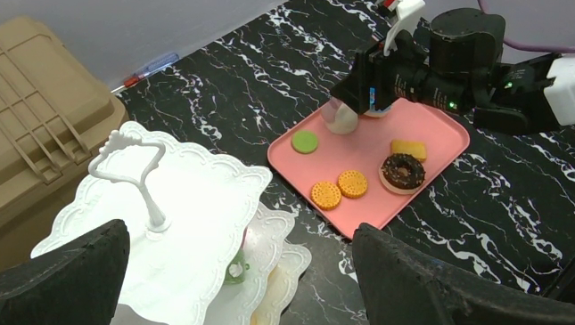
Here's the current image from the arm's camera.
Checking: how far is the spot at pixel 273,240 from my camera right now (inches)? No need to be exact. 17
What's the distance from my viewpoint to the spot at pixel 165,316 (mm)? 260
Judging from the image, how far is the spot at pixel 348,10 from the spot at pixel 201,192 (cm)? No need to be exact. 68
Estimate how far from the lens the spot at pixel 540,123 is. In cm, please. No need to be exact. 45
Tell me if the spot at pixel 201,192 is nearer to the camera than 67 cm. yep
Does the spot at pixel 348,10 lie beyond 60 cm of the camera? yep
